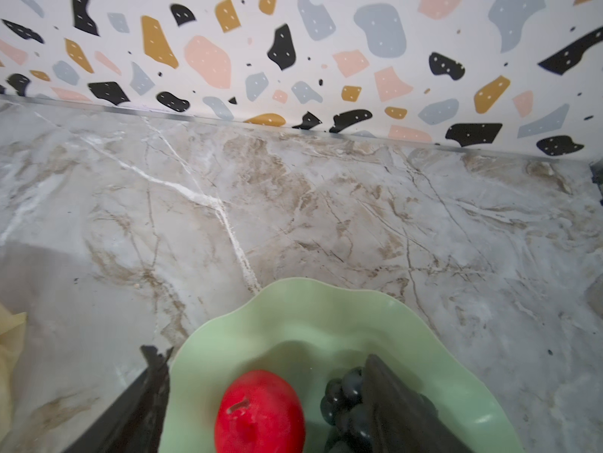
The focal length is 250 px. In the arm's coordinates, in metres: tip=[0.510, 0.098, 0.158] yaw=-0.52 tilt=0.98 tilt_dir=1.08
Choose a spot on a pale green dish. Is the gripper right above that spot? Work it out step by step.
Pale green dish: pixel (308, 329)
Spot straight below the gripper: (272, 374)
Gap right in the image: about 0.028 m
Gap up in the image: about 0.028 m
Image right, in the arm's axes = (cos(yaw), sin(yaw)) = (cos(-0.52), sin(-0.52)) = (0.868, -0.497)
Image up, in the arm's axes = (-sin(yaw), cos(yaw)) = (0.497, 0.868)
Move = gap right * image right + gap up * image up = 0.028 * (0.868, -0.497) + 0.028 * (0.497, 0.868) = (0.038, 0.010) m
Target = tip + move = (0.510, 0.098) + (0.038, 0.010) = (0.548, 0.108) m
Distance to move = sqrt(0.038^2 + 0.010^2) = 0.039 m
Lined up (within 0.02 m)? 0.039 >= 0.02, so no
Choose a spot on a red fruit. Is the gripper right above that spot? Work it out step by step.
Red fruit: pixel (261, 422)
Spot straight below the gripper: (272, 374)
Gap right in the image: about -0.007 m
Gap up in the image: about -0.024 m
Image right, in the arm's axes = (cos(yaw), sin(yaw)) = (cos(-0.52), sin(-0.52)) = (0.868, -0.497)
Image up, in the arm's axes = (-sin(yaw), cos(yaw)) = (0.497, 0.868)
Move = gap right * image right + gap up * image up = -0.007 * (0.868, -0.497) + (-0.024) * (0.497, 0.868) = (-0.018, -0.017) m
Target = tip + move = (0.510, 0.098) + (-0.018, -0.017) = (0.492, 0.081) m
Distance to move = sqrt((-0.018)^2 + (-0.017)^2) = 0.025 m
Lined up (within 0.02 m)? 0.025 >= 0.02, so no
